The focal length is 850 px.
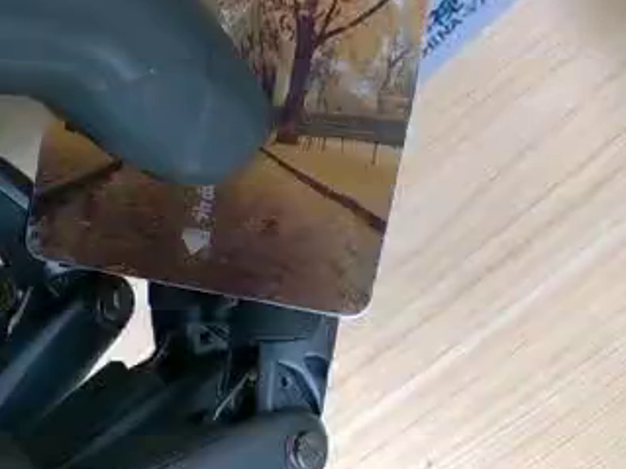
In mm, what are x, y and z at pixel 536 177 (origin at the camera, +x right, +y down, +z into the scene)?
(52, -13, 205)

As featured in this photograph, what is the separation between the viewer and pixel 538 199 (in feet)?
0.68

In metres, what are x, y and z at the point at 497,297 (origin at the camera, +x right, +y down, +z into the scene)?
(0.047, 0.016, 0.224)

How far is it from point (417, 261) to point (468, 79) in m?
0.05

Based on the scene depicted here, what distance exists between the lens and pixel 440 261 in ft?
0.69

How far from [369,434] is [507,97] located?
0.10 metres

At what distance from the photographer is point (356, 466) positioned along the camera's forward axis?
0.25 metres

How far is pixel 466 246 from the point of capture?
0.691ft

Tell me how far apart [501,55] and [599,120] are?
0.03m

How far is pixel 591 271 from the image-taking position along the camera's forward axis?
228 mm

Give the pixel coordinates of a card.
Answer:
(260, 30)

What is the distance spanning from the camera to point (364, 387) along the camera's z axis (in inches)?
9.00

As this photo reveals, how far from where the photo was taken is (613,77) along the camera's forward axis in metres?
0.20

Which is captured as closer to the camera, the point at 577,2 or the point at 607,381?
the point at 577,2

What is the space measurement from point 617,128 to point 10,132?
137mm

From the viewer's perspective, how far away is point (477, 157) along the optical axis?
0.647ft
